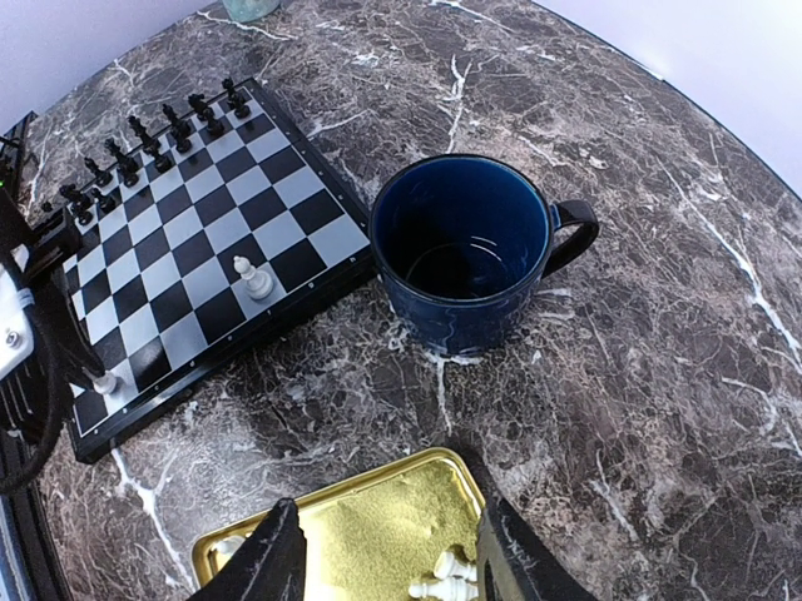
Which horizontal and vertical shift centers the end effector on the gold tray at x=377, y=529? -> left 0.3 inches, down 4.8 inches
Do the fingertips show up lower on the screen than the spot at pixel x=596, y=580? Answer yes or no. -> no
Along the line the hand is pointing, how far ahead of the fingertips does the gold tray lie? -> approximately 3.1 inches
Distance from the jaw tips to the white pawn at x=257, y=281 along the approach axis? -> approximately 7.4 inches
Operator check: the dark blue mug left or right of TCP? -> right
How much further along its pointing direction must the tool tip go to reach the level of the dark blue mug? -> approximately 7.6 inches
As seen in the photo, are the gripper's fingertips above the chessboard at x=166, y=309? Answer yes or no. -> no
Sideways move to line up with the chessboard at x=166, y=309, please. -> left 6.4 inches
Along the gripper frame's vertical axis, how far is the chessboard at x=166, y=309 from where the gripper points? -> down 1.5 inches
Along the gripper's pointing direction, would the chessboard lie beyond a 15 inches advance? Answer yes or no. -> no
